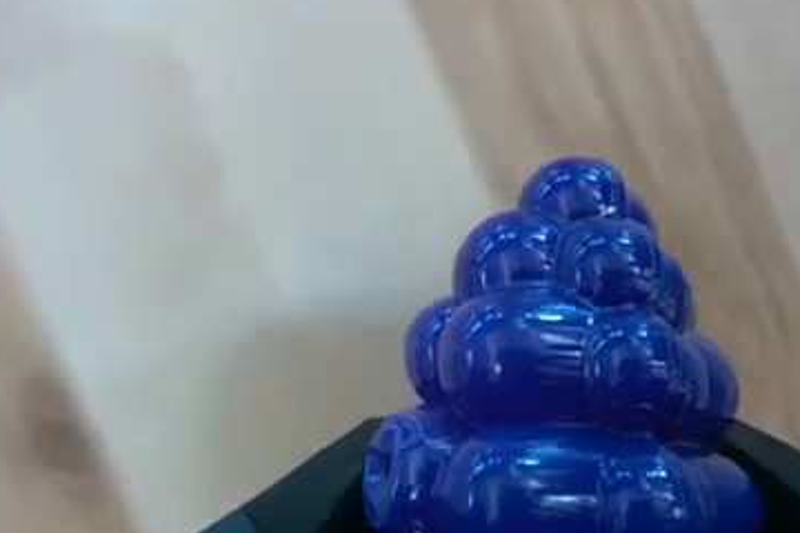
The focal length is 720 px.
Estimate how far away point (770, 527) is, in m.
0.08
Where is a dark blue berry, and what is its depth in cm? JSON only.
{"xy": [558, 474], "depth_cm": 7.4}
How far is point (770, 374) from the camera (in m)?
0.13
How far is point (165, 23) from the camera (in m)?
0.13
